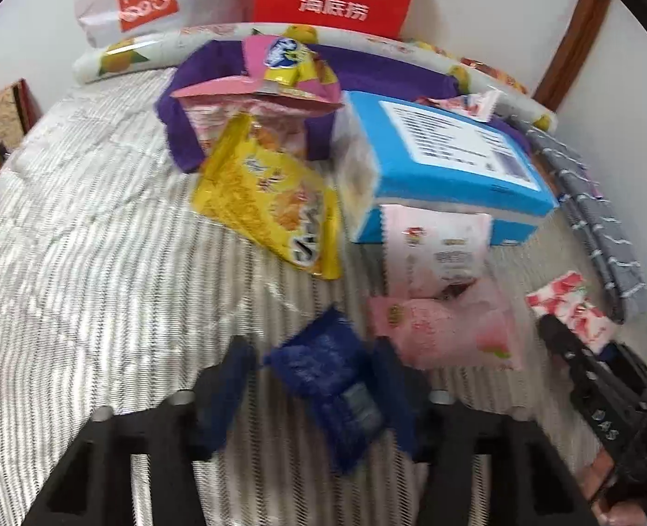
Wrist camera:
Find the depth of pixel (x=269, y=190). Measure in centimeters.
12.2 cm.
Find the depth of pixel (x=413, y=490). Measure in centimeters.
9.8 cm.
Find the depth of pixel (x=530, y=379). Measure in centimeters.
14.0 cm.
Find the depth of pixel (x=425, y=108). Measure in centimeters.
16.7 cm.
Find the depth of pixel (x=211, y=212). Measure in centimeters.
14.6 cm.
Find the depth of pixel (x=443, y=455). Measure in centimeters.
5.2 cm.
